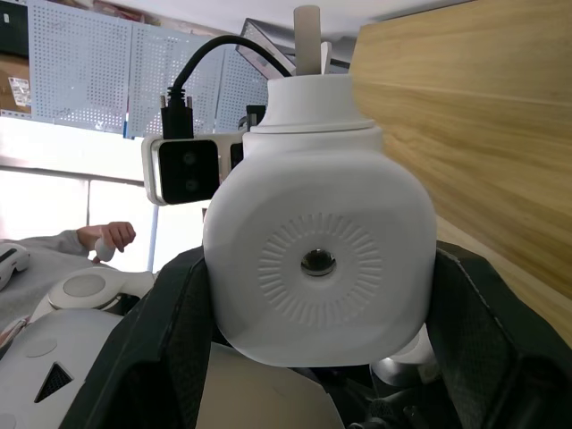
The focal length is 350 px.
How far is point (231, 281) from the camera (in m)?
0.09
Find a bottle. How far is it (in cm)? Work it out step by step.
Location: (320, 232)
Edges: (319, 75), (319, 365)
Size in the image = 365 - 75 = 290 px
Actual size: about 7.4 cm
Depth = focal length * actual size / size in the image = 350 * 7.4 / 290 = 8.9 cm
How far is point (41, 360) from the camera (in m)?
0.21
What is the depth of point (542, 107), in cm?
32.7
